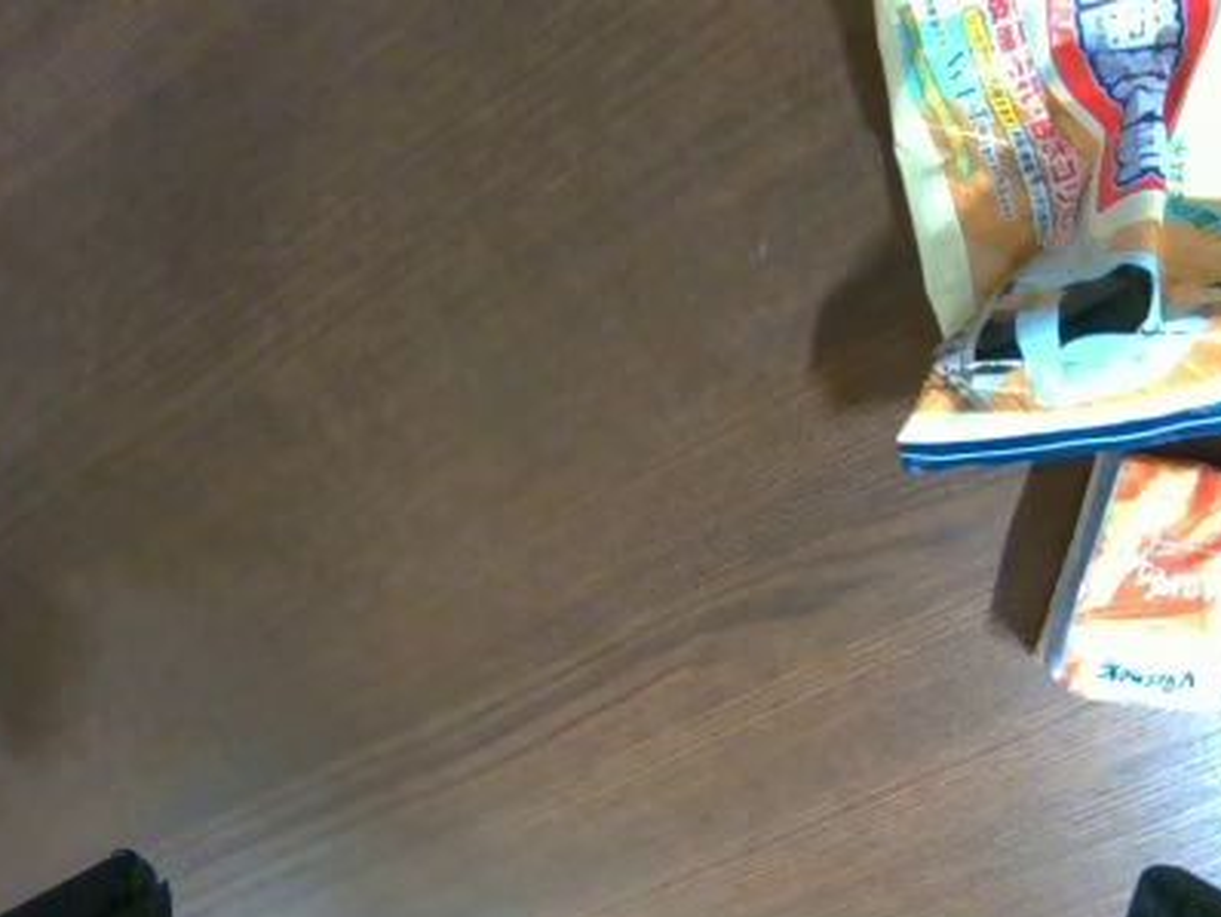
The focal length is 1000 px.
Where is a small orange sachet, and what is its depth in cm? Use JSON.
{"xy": [1179, 538], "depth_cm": 30.1}
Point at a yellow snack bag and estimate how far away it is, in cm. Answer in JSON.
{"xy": [1158, 320], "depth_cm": 25.2}
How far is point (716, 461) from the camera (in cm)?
34.4
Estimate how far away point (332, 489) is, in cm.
36.9
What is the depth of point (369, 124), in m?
0.338
